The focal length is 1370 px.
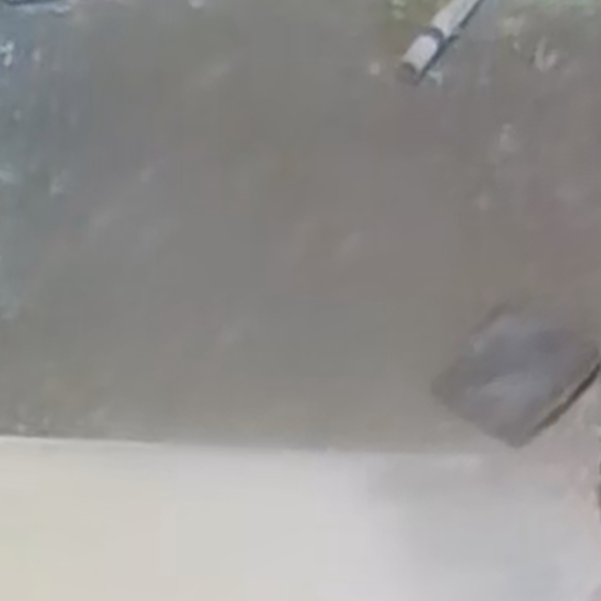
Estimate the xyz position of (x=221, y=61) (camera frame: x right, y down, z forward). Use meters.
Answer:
(-0.045, -0.136, 0.802)

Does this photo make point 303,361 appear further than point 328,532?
Yes

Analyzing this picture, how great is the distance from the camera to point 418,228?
0.71m

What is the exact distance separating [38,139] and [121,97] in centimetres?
5.6

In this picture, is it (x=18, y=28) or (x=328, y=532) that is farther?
(x=18, y=28)

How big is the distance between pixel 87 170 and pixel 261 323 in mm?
144

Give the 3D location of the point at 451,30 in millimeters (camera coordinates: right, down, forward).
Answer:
(90, -161, 850)

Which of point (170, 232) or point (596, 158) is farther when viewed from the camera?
point (596, 158)

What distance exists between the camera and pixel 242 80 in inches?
31.13

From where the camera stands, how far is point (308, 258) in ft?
2.25

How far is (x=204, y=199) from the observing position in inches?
28.08

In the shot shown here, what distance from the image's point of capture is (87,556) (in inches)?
20.84

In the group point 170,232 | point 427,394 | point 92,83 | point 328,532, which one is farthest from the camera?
point 92,83

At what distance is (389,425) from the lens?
608 millimetres

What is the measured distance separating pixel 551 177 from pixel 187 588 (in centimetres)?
35.4

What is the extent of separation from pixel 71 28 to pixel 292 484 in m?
0.37

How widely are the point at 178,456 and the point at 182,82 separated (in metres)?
0.28

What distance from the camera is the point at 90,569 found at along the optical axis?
524 mm

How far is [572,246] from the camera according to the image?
2.383 feet

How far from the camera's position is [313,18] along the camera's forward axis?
84.6 cm

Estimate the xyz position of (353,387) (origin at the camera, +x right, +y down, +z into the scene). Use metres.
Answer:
(0.024, 0.040, 0.625)

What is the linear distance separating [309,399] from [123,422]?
0.08 m

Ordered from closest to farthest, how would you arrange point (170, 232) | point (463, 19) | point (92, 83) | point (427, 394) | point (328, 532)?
point (328, 532), point (427, 394), point (170, 232), point (92, 83), point (463, 19)
